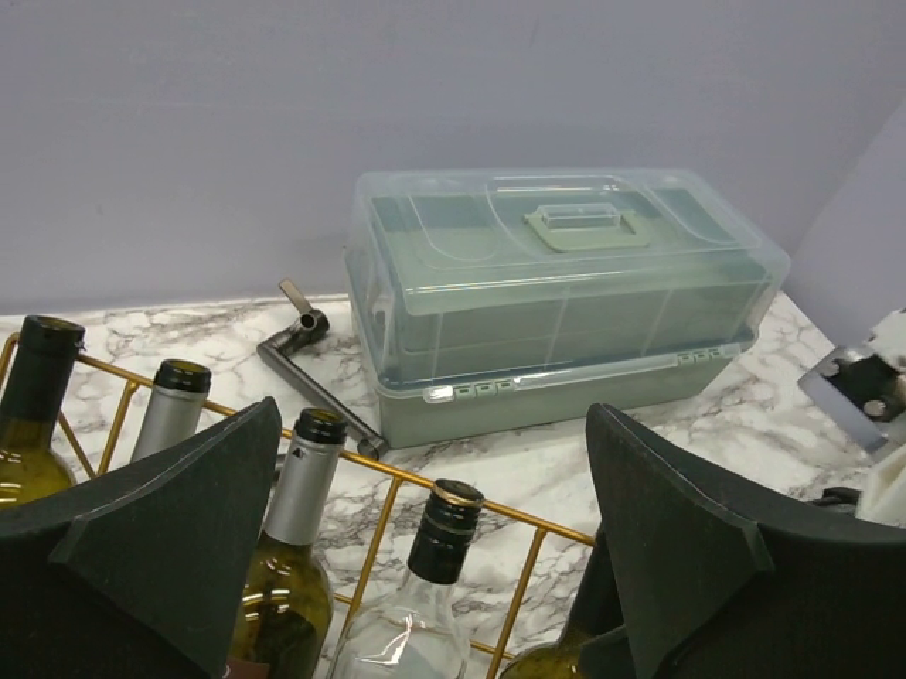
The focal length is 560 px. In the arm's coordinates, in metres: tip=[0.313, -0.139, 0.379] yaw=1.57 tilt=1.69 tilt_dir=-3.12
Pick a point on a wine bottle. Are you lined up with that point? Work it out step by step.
Wine bottle: at (406, 635)
Going straight down, the gripper lands at: (384, 650)
Gap right in the picture ~ 0.010 m
Gap up in the picture ~ 0.007 m
Picture right, in the arm's axes = (cos(yaw), sin(yaw)) = (cos(1.57), sin(1.57)) = (0.001, 1.000)
Picture up, in the arm's axes = (-sin(yaw), cos(yaw)) = (-1.000, 0.001)
Move = gap right * picture right + gap up * picture up = 0.010 * (0.001, 1.000) + 0.007 * (-1.000, 0.001) = (-0.007, 0.010) m
New position = tip + move = (0.313, -0.139) + (-0.007, 0.010) = (0.306, -0.129) m
Length of the move = sqrt((-0.007)**2 + 0.010**2) = 0.012 m
Lined up (within 0.02 m)? 0.012 < 0.02, so yes
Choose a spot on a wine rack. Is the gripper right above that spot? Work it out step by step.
Wine rack: at (133, 382)
Going straight down, the gripper lands at: (384, 650)
Gap right in the picture ~ -0.163 m
Gap up in the picture ~ 0.128 m
Picture right, in the arm's axes = (cos(yaw), sin(yaw)) = (cos(1.57), sin(1.57)) = (0.001, 1.000)
Picture up, in the arm's axes = (-sin(yaw), cos(yaw)) = (-1.000, 0.001)
Move = gap right * picture right + gap up * picture up = -0.163 * (0.001, 1.000) + 0.128 * (-1.000, 0.001) = (-0.128, -0.163) m
New position = tip + move = (0.313, -0.139) + (-0.128, -0.163) = (0.185, -0.302) m
Length of the move = sqrt((-0.128)**2 + (-0.163)**2) = 0.207 m
Lined up (within 0.02 m)? 0.207 >= 0.02, so no
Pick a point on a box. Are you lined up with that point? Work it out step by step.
Box: at (520, 297)
Going straight down, the gripper lands at: (384, 650)
Gap right in the picture ~ 0.084 m
Gap up in the picture ~ 0.263 m
Picture right, in the arm's axes = (cos(yaw), sin(yaw)) = (cos(1.57), sin(1.57)) = (0.001, 1.000)
Picture up, in the arm's axes = (-sin(yaw), cos(yaw)) = (-1.000, 0.001)
Move = gap right * picture right + gap up * picture up = 0.084 * (0.001, 1.000) + 0.263 * (-1.000, 0.001) = (-0.263, 0.084) m
New position = tip + move = (0.313, -0.139) + (-0.263, 0.084) = (0.050, -0.055) m
Length of the move = sqrt((-0.263)**2 + 0.084**2) = 0.276 m
Lined up (within 0.02 m)? 0.276 >= 0.02, so no
